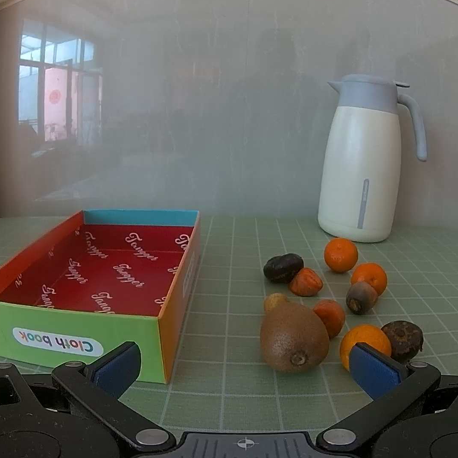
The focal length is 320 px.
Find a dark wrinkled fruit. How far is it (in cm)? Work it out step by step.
Position in the image: (280, 268)
Opposite edges: (269, 280), (296, 254)
Size in pixels = √((296 - 269)² + (280 - 254)²) = 37 px
Physical size ≈ 4.1 cm
Depth = focal length × physical size / size in pixels = 320 × 4.1 / 37 = 35.5 cm
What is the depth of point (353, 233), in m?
0.483
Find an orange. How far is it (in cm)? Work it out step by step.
Position in the image: (339, 251)
Opposite edges: (341, 237), (341, 272)
Size in pixels = 272 - 237 = 35 px
Physical size ≈ 4.2 cm
Depth = focal length × physical size / size in pixels = 320 × 4.2 / 35 = 38.4 cm
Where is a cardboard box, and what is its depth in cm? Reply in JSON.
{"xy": [107, 278], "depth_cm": 34.4}
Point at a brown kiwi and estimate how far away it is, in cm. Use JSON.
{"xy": [294, 339], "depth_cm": 21.1}
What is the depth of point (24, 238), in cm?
44.7
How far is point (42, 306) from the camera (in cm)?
27.8
